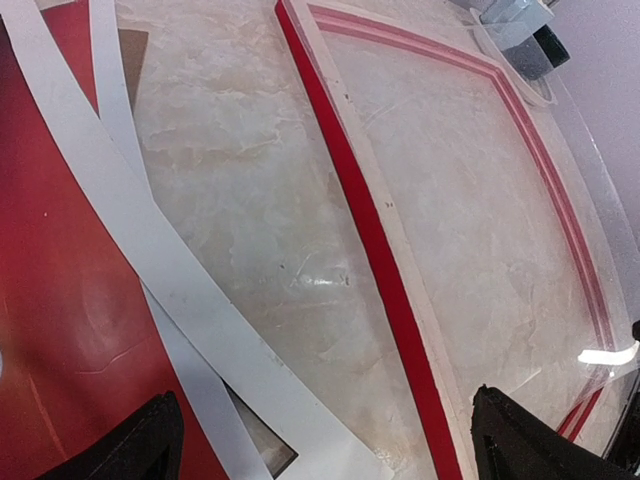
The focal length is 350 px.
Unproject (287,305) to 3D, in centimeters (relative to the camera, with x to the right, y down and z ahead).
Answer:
(-1.6, 3.1, 16.5)

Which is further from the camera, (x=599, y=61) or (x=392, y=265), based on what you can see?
(x=599, y=61)

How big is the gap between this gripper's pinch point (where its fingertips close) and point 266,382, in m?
0.056

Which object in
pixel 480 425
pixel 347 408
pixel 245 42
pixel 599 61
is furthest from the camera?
pixel 599 61

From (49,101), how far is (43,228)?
7.0cm

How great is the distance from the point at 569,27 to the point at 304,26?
638mm

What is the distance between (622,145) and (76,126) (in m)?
0.746

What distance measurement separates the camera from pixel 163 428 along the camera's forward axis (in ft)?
0.269

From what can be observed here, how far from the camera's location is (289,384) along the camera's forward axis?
14.8 centimetres

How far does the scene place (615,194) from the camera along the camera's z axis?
48.5 centimetres

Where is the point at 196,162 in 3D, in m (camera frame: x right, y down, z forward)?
(-0.062, -0.039, 0.168)

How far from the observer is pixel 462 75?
36.0 centimetres

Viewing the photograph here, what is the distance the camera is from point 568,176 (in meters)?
0.441

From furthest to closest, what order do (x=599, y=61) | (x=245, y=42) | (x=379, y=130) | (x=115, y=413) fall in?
(x=599, y=61)
(x=379, y=130)
(x=245, y=42)
(x=115, y=413)

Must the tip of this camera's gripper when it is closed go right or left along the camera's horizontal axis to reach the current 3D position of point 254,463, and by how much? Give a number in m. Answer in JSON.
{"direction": "left", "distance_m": 0.029}

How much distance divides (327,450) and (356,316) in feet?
0.231

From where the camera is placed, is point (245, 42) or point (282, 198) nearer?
point (282, 198)

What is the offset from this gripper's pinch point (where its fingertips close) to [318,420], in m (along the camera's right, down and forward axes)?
(-0.002, 0.031, 0.053)

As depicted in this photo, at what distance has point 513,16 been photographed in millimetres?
376

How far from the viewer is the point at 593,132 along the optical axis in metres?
0.503

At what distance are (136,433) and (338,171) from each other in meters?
0.173

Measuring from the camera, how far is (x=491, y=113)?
36.1 cm

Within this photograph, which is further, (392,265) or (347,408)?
(392,265)

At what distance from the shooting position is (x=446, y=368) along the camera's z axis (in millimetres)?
173

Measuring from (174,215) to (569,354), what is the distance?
0.367m

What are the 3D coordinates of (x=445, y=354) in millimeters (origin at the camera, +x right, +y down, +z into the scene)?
(67, 61, 176)

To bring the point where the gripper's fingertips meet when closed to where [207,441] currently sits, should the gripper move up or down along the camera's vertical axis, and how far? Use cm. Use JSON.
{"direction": "down", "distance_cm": 3.0}
